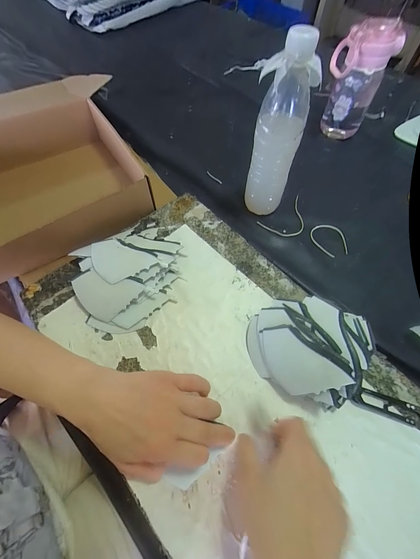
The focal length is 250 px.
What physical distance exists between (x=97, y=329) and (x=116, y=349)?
0.040 meters

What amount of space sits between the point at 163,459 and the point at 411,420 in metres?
0.268

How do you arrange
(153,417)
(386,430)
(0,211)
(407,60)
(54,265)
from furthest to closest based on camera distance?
1. (407,60)
2. (0,211)
3. (54,265)
4. (386,430)
5. (153,417)

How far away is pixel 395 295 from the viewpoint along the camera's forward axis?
360 millimetres

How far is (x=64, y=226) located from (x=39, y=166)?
0.248 metres

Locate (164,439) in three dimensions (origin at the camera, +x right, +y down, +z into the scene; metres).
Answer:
(-0.040, 0.139, 0.215)

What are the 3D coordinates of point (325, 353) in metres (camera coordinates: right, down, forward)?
(0.118, 0.076, 0.257)

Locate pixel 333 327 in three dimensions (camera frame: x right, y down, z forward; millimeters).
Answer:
(137, 54, 280)

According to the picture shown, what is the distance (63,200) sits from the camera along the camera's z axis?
0.472m

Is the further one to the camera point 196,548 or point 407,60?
point 407,60

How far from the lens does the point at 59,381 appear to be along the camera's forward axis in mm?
226

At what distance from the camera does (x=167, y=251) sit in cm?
34.8

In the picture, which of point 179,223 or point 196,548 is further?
point 179,223

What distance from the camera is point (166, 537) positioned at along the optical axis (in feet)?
0.742

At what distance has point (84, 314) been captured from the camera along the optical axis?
326 mm

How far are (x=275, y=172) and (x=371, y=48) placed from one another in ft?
1.012

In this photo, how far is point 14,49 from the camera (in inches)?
30.91

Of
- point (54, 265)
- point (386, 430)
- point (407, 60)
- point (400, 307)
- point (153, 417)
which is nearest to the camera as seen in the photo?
point (153, 417)

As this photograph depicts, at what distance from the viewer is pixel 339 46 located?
0.469 metres

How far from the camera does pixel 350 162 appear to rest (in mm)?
521

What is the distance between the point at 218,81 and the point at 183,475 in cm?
89.3

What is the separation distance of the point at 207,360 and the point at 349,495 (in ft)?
0.612

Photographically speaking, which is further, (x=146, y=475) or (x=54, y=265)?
(x=54, y=265)
